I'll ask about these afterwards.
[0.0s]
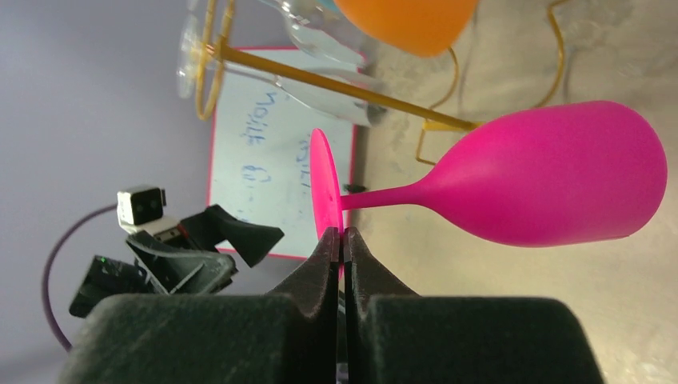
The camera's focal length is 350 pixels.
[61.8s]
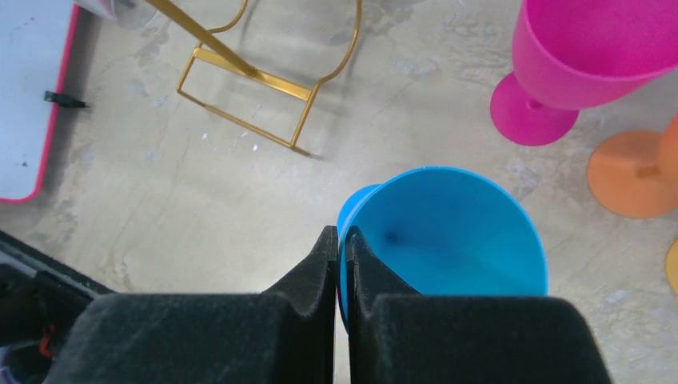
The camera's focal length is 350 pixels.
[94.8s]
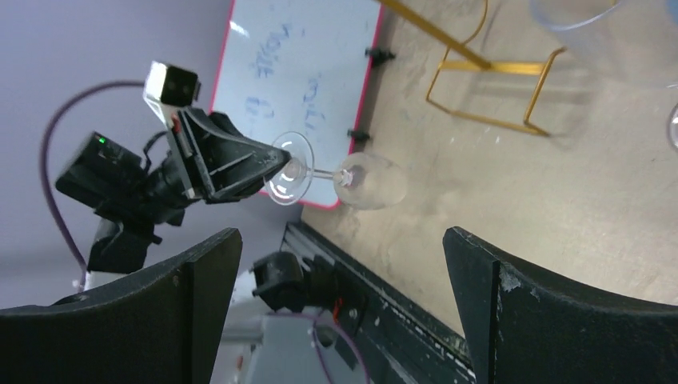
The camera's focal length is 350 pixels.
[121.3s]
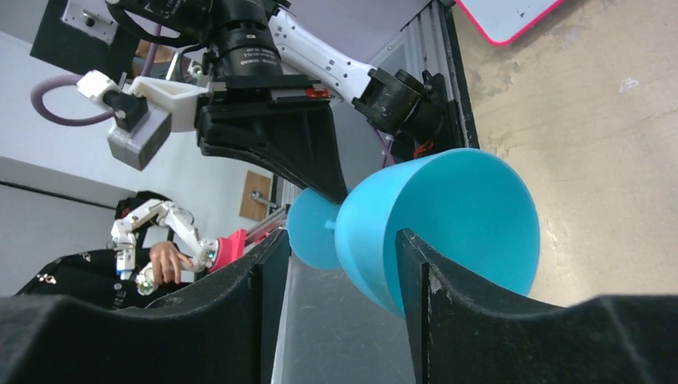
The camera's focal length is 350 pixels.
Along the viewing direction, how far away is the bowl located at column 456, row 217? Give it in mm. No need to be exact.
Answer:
188 mm.
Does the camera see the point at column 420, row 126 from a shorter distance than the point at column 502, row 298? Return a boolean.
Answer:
False
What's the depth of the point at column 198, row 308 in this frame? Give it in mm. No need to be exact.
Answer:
63 mm.
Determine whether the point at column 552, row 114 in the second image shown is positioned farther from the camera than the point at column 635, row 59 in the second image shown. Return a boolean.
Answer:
True
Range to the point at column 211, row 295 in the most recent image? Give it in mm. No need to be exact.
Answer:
76 mm.
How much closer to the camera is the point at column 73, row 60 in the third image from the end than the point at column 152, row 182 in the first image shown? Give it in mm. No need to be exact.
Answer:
235 mm.
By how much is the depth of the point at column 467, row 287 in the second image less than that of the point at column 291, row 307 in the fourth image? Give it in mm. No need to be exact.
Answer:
641 mm.
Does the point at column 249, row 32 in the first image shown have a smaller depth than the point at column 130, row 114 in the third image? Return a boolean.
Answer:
False
